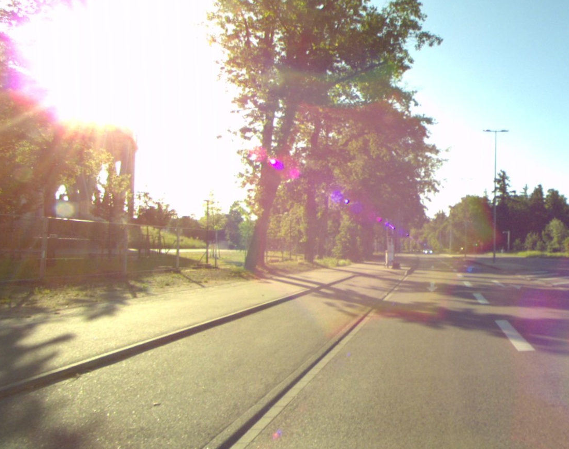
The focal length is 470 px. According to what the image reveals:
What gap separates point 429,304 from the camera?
1324 centimetres

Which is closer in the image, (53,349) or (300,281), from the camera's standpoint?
(53,349)

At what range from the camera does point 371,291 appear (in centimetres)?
1749

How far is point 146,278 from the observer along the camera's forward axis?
68.0 feet

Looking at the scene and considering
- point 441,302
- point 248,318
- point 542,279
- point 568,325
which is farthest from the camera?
point 542,279

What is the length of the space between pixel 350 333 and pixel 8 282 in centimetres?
1309

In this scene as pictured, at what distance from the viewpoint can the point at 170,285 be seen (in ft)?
57.7

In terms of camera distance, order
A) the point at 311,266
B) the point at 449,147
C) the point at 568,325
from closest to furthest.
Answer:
the point at 568,325
the point at 311,266
the point at 449,147

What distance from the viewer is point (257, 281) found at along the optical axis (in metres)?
20.2

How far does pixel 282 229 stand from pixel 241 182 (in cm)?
5050

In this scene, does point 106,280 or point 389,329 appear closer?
point 389,329

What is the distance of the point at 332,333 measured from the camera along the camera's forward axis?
9414 mm

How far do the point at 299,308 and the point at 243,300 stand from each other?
1707 mm

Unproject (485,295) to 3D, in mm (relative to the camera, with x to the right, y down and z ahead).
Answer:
(6532, 2320, 14356)

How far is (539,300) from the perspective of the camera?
477 inches

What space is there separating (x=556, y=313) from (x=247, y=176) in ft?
59.7

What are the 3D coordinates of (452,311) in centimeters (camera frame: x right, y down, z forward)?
(418, 221, 1128)

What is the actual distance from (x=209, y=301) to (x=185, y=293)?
7.26 feet

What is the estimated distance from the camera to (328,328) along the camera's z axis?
10.0 m

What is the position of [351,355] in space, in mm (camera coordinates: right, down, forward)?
(1093, 2114, 7632)

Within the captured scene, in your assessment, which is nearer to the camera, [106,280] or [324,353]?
[324,353]

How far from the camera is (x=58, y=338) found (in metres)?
8.93

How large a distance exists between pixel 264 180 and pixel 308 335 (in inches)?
655
